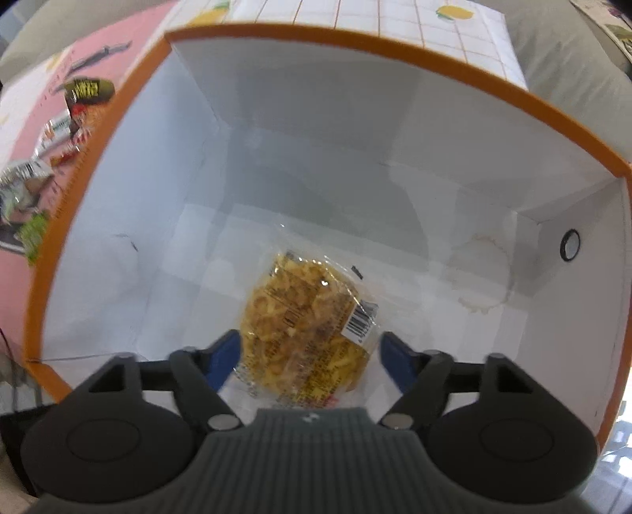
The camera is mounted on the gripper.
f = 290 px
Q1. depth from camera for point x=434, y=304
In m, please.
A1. 0.196 metres

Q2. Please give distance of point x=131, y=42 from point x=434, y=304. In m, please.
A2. 0.522 metres

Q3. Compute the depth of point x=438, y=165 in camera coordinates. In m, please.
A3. 0.189 metres

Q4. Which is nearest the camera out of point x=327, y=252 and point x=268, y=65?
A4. point x=268, y=65

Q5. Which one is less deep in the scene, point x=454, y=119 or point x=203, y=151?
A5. point x=454, y=119

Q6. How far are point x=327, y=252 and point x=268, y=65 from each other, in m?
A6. 0.130 metres

